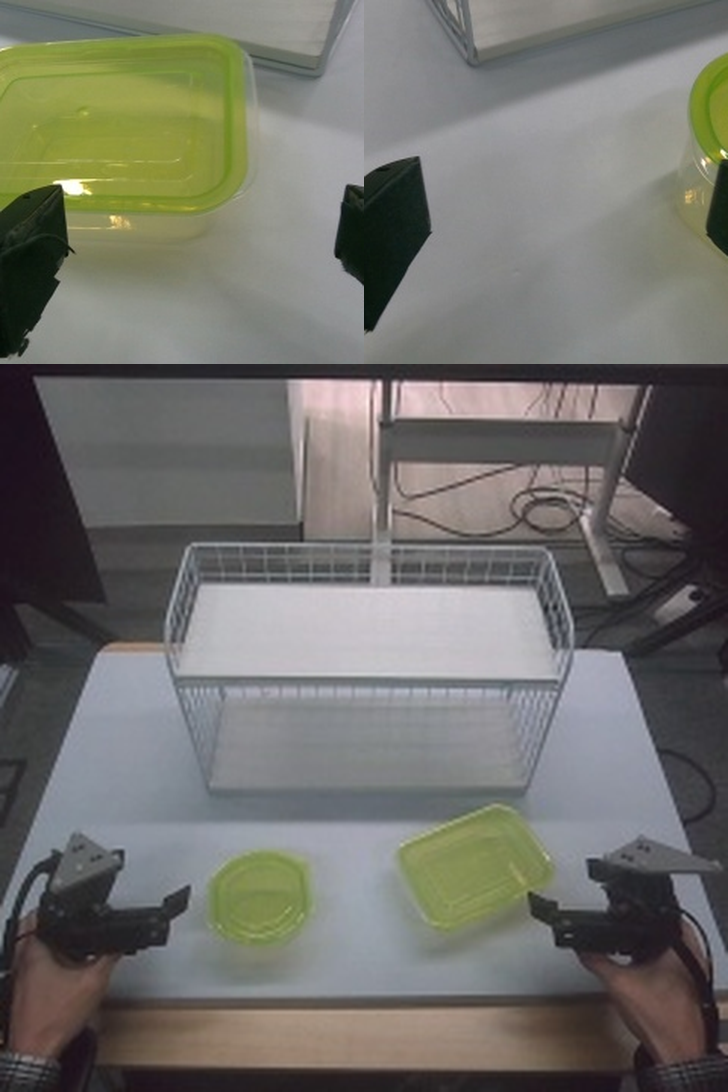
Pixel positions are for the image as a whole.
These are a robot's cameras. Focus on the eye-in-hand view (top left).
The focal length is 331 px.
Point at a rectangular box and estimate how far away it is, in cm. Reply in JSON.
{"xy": [87, 137], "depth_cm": 21.3}
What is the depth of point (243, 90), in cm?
15.0
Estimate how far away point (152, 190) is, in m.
0.182
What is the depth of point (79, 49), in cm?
18.4
